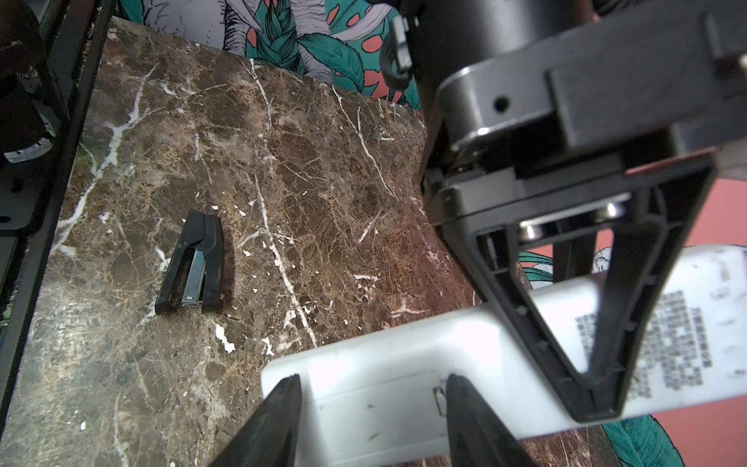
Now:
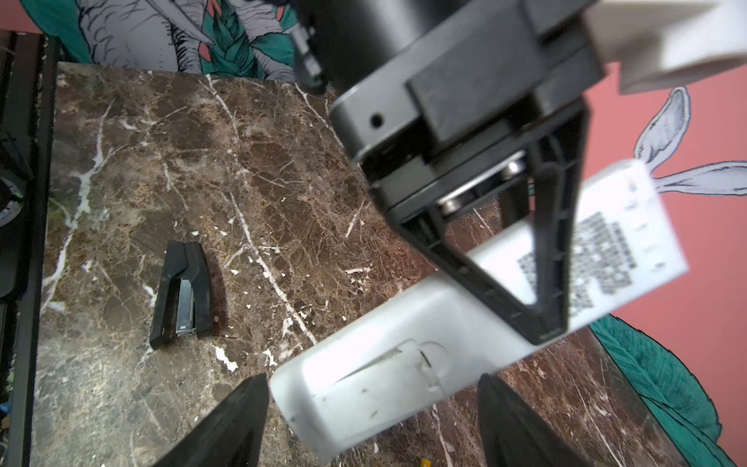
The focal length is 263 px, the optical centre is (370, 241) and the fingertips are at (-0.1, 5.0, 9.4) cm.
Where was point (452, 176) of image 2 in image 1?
[545, 199]
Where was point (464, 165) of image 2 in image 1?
[561, 192]
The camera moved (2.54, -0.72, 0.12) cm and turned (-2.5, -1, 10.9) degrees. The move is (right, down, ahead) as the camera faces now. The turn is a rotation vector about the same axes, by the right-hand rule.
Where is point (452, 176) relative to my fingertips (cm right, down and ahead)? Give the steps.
In image 1: (545, 199)
Lens distortion: small
Corrected for the turn = (545, 199) rotated by (2.5, 1, -10.9) degrees = (541, 153)
Shift in x = 541 - 452 = 89 px
Pixels from centre = 541 - 370 = 171 px
Depth = (focal length * move right - pixels from centre * move ahead) / shift = (263 * 2.54 - 171 * 0.12) / 89 = (668.02 - 20.52) / 89 = 647.5 / 89 = 7.3 cm
Right of the camera = (x - centre x) * depth / focal length = (452 - 370) * 7.3 / 263 = 2.3 cm
Down from the camera = (y - centre y) * depth / focal length = (176 - 241) * 7.3 / 263 = -1.8 cm
Offset = (right, down, depth) - fingertips = (2.3, -1.8, 7.3) - (-0.1, 5.0, 9.4) = (2.4, -6.8, -2.1) cm
Between the fingers? no
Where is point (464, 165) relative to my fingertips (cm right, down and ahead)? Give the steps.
In image 1: (561, 192)
Lens distortion: small
Corrected for the turn = (561, 192) rotated by (2.5, 1, -10.9) degrees = (556, 143)
Shift in x = 556 - 464 = 92 px
Pixels from centre = 556 - 370 = 186 px
Depth = (focal length * move right - pixels from centre * move ahead) / shift = (263 * 2.54 - 186 * 0.12) / 92 = (668.02 - 22.32) / 92 = 645.7 / 92 = 7.0 cm
Right of the camera = (x - centre x) * depth / focal length = (464 - 370) * 7.0 / 263 = 2.5 cm
Down from the camera = (y - centre y) * depth / focal length = (165 - 241) * 7.0 / 263 = -2.0 cm
Offset = (right, down, depth) - fingertips = (2.5, -2.0, 7.0) - (-0.1, 5.0, 9.4) = (2.6, -7.0, -2.4) cm
Between the fingers? no
